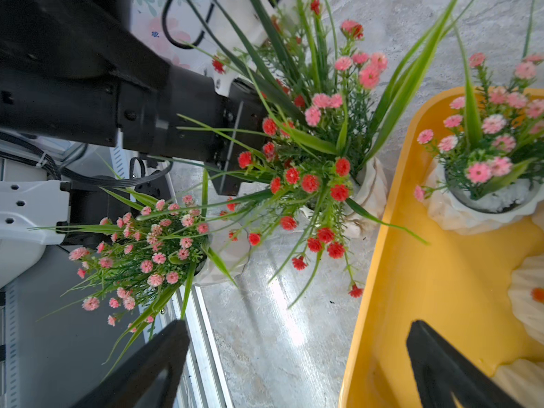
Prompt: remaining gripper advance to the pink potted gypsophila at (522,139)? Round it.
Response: roughly 3 in

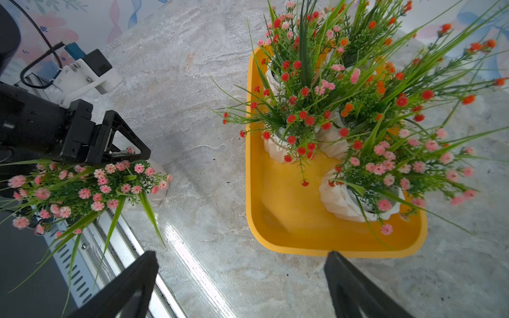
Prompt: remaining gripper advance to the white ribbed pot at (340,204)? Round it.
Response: roughly 6 in

